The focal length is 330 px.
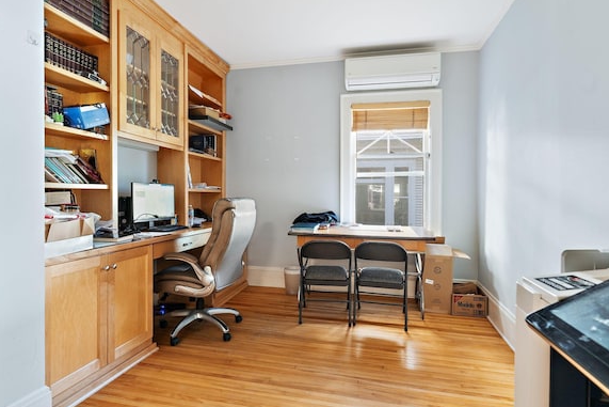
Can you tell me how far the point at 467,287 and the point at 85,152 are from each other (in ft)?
11.6

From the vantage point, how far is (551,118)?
1952 mm

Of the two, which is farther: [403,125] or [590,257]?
[403,125]

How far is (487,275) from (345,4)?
8.86 ft

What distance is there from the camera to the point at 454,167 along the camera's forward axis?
3546 millimetres

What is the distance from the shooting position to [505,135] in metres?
2.67

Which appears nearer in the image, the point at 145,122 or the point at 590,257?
the point at 590,257

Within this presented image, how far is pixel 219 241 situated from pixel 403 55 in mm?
2631

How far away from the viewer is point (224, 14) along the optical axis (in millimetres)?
2803

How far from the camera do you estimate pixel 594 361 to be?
639 mm

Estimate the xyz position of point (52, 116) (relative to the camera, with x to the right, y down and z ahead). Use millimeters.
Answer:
(-1516, -519, 1936)

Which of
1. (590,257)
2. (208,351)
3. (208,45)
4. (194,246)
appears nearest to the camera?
(590,257)

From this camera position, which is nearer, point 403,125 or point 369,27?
point 369,27

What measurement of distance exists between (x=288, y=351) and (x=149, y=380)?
92cm

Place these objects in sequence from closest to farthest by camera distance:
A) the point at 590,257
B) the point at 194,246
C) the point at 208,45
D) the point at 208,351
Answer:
the point at 590,257 < the point at 208,351 < the point at 194,246 < the point at 208,45

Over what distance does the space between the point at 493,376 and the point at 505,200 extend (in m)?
1.33

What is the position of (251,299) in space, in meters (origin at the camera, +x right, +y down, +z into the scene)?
(-0.57, 1.02, 3.46)

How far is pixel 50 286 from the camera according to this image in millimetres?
1578

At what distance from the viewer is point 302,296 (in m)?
2.97

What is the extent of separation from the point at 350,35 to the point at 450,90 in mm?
1225

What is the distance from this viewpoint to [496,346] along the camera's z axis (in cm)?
247

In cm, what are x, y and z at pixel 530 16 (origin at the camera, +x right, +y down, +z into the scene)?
(150, -124, 226)

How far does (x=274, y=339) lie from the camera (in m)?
2.56
